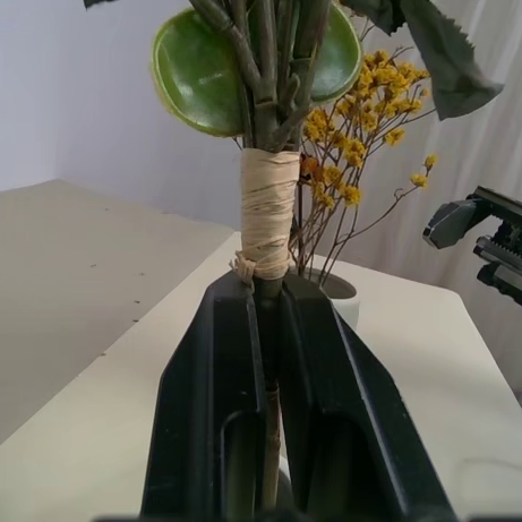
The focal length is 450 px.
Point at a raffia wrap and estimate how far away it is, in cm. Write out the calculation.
Location: (264, 211)
Edges: (266, 279), (270, 153)
Size in the image = sqrt((270 - 266)**2 + (279 - 153)**2) = 126 px
Real size ~ 2.5 cm
Depth = focal length * real size / size in the image = 450 * 2.5 / 126 = 8.9 cm
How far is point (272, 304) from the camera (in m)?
0.086
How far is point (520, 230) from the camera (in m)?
0.259
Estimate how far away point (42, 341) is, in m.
0.402
